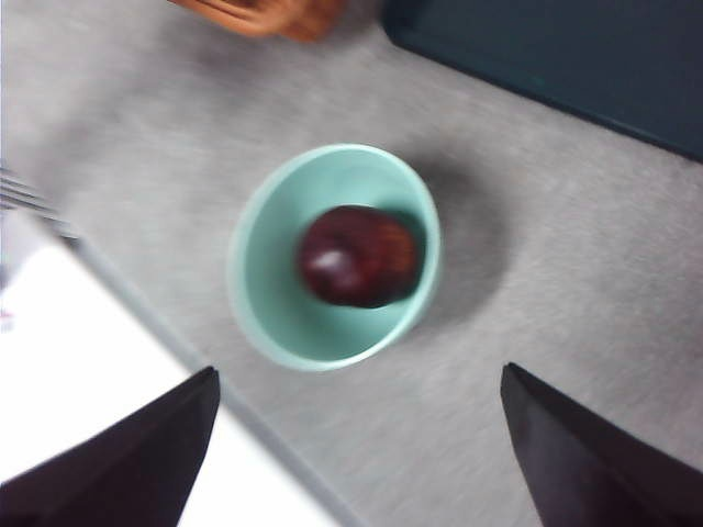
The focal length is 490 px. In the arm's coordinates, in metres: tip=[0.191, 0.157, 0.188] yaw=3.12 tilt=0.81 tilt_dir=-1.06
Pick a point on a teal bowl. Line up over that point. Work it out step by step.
Teal bowl: pixel (301, 332)
Spot straight below the gripper: (505, 401)
Error right in the picture ≈ -0.099 m
Error up in the picture ≈ 0.037 m
Picture right, in the arm's axes = (cos(yaw), sin(yaw)) = (cos(3.12), sin(3.12)) = (-1.000, 0.022)
Picture up, in the arm's axes = (-sin(yaw), cos(yaw)) = (-0.022, -1.000)
Move = error right × picture right + error up × picture up = -0.099 × (-1.000, 0.022) + 0.037 × (-0.022, -1.000) = (0.098, -0.039) m
Target = tip + move = (0.191, 0.157) + (0.098, -0.039) = (0.289, 0.118) m
Length of the move = √(0.098² + (-0.039)²) = 0.105 m
Lined up to begin with (within 0.02 m)? 0.105 ≥ 0.02, so no
